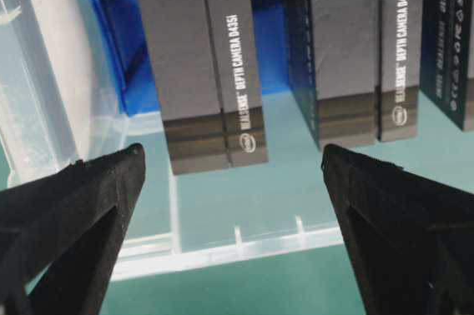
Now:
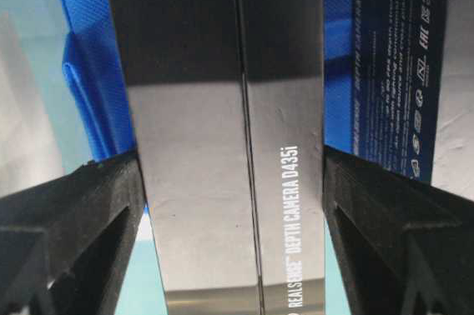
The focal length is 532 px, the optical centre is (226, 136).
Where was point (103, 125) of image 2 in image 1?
[111, 38]
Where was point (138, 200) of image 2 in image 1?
on the gripper
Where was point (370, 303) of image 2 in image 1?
on the gripper
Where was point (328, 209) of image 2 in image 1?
on the gripper
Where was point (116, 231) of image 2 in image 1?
on the gripper
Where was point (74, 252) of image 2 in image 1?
on the gripper
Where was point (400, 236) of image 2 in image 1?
on the gripper
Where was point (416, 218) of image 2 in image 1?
on the gripper
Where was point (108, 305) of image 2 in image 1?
on the gripper
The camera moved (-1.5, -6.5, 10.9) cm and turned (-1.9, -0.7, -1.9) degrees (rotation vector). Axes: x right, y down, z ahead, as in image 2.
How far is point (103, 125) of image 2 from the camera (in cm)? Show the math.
Match in image 1: (111, 38)
Lens distortion: small
Corrected for the turn = (111, 38) rotated by (1.9, 0.7, 1.9) degrees = (121, 16)
Disparity in y = 16 - 125 = -109 px
Pixels from centre = 16 - 136 = -120 px
Depth = (focal length * move down - pixels from centre * move ahead) / disparity = (532 * (-6.5) - (-120) * 10.9) / (-109) = (-3458 - (-1308)) / (-109) = -2150 / (-109) = 19.7 cm
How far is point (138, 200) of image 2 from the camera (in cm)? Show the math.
Match in image 1: it moves with the camera, so can't triangulate
Estimated depth ≈ 15.2 cm
